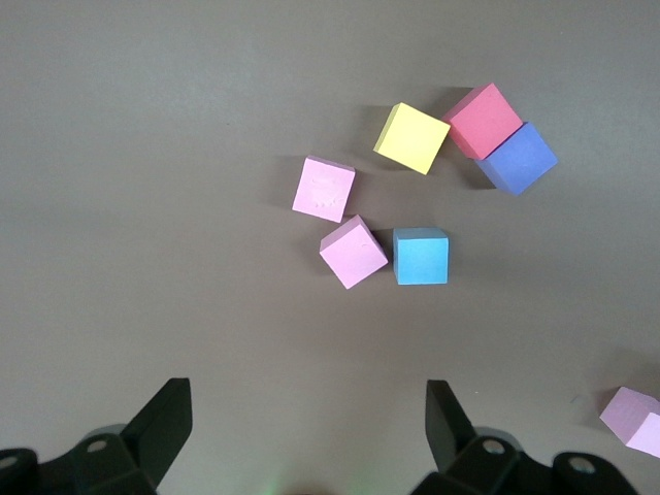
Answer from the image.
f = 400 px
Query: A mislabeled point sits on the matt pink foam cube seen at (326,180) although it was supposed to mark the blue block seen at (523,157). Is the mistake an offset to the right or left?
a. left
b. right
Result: a
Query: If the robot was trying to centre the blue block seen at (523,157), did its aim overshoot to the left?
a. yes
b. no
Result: a
